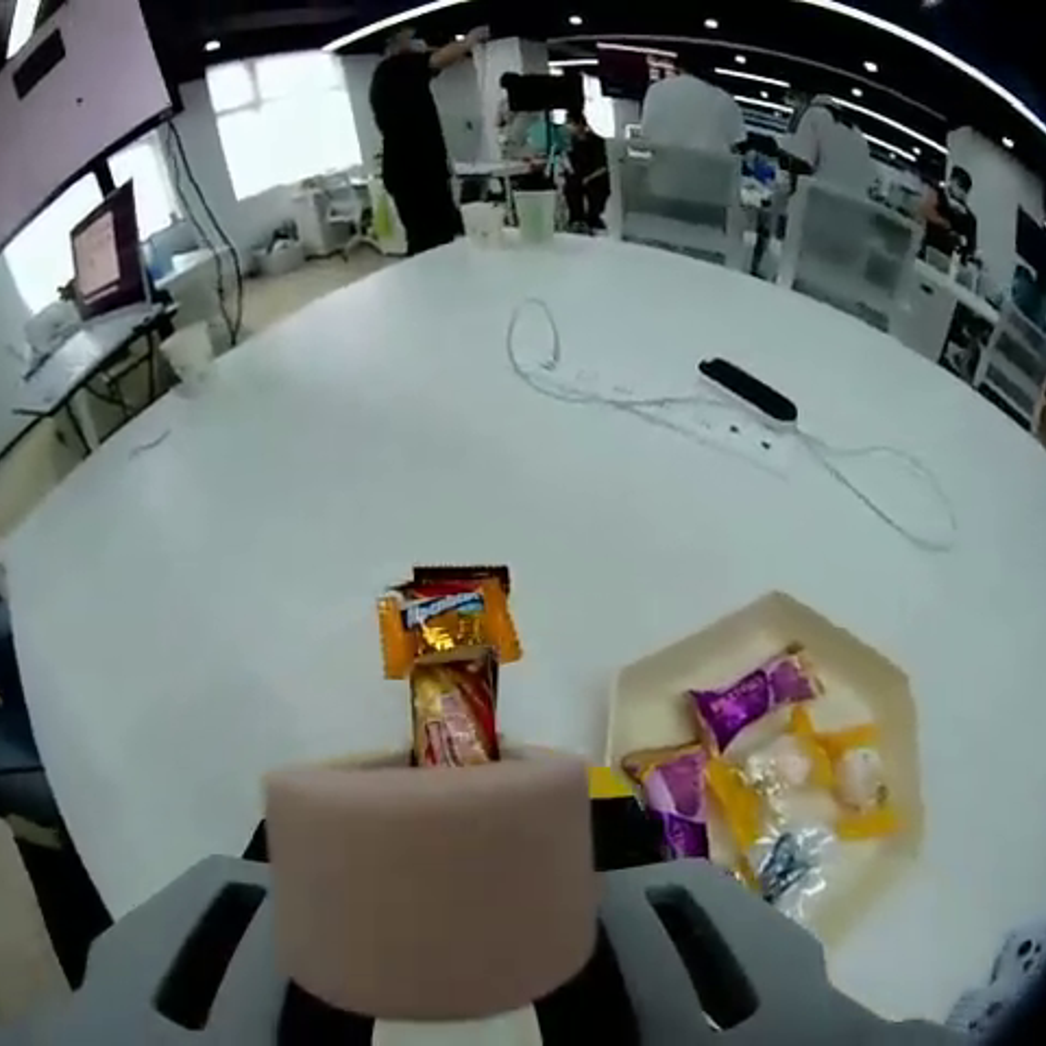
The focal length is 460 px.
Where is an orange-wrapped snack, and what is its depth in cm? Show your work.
Position in the image: (445, 611)
Edge pixels: (380, 627), (507, 609)
Size in pixels = sqrt((507 - 380)^2 + (627 - 609)^2) = 128 px
Physical size: about 3.9 cm
Depth = focal length * physical size / size in pixels = 460 * 3.9 / 128 = 14.0 cm
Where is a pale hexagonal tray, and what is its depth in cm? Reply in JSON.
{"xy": [713, 652], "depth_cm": 22.0}
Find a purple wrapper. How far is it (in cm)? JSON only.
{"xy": [776, 685], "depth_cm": 19.2}
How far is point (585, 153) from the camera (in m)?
2.651
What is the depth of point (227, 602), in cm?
30.6
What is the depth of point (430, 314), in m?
0.582
